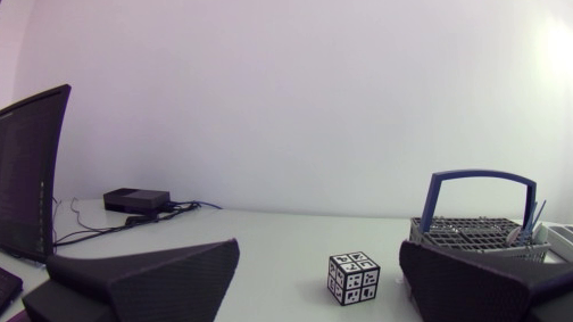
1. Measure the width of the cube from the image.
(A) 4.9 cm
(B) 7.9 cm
B
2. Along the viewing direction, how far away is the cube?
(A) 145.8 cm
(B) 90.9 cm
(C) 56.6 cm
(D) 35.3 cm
D
